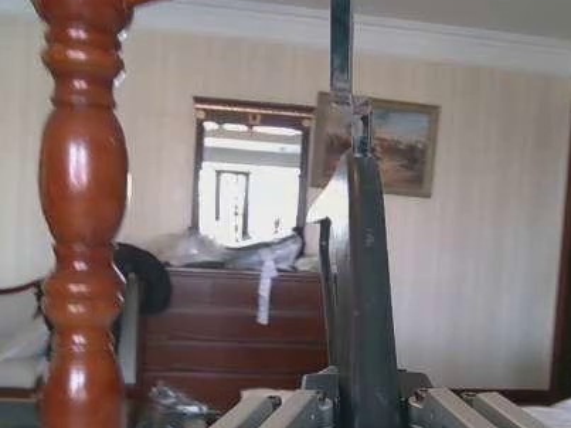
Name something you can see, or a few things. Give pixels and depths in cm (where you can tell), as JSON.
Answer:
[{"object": "clothes hanger", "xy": [364, 277]}, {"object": "reddish-brown wooden pole stand", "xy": [82, 265], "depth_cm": 53.0}]

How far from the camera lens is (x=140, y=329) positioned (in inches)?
122.60

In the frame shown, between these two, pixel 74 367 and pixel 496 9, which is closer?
pixel 74 367

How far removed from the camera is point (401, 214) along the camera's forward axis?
12.175 ft

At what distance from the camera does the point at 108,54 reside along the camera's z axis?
1.785 feet

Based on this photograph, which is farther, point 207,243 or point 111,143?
point 207,243

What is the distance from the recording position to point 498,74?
12.359ft

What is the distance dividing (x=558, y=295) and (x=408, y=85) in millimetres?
1784

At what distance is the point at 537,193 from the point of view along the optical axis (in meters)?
3.77

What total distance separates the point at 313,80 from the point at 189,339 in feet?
5.94

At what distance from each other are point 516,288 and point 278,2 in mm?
2472

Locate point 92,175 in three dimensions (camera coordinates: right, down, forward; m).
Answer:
(-0.174, -0.034, 0.527)

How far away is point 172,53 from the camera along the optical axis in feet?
11.89

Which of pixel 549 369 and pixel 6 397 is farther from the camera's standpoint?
pixel 549 369

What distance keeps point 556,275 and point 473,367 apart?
0.87 meters

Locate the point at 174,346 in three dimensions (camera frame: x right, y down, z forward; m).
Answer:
(-0.613, 0.741, 3.122)

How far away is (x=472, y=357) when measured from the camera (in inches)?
146.79

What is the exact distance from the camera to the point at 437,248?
146.60 inches
